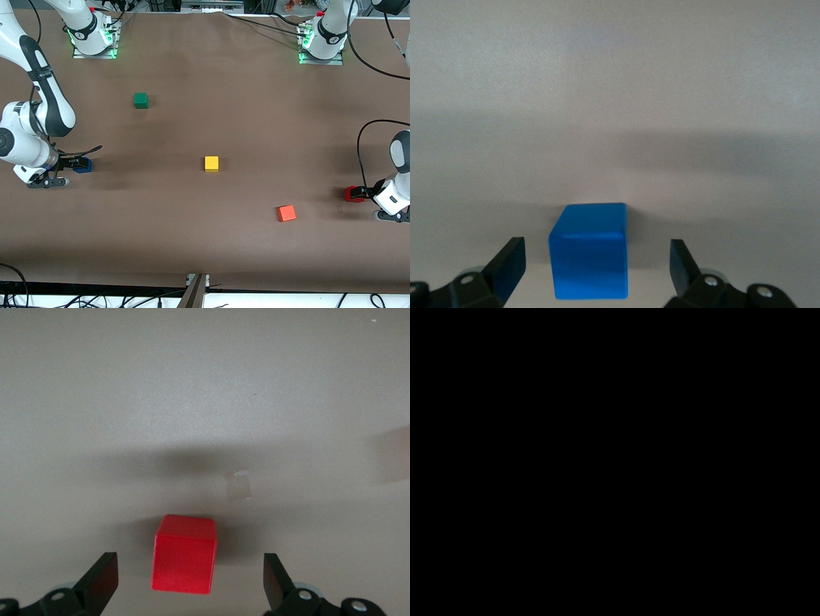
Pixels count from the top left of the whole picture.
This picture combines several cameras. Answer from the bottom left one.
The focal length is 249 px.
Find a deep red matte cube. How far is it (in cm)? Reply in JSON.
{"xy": [185, 553], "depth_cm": 19.7}
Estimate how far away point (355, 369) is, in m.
0.232
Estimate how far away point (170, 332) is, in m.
0.222
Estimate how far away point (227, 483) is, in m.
0.241
